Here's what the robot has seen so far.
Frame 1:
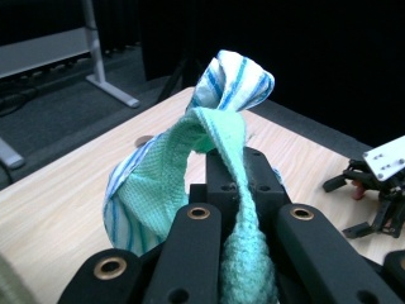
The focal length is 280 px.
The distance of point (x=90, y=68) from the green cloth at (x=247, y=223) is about 91.5 inches.
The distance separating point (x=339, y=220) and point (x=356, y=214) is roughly 1.5 inches.
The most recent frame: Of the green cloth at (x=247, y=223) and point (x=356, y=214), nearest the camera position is the green cloth at (x=247, y=223).
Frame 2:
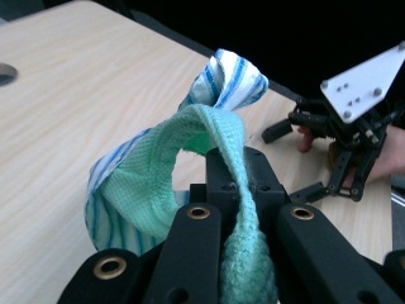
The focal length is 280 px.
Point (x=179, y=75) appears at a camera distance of 16.8 inches.
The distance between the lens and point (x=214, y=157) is 4.1 inches.
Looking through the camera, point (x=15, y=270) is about 8.5 inches away.
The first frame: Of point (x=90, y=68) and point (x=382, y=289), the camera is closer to point (x=382, y=289).
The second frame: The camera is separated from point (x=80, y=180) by 10.8 inches.
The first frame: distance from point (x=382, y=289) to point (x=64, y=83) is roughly 86.4 inches
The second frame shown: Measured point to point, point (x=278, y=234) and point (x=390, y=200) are 14.7 inches apart.
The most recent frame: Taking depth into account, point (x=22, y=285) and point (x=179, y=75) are 12.8 inches apart.
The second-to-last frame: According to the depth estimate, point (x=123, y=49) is 94.9 inches from the camera.
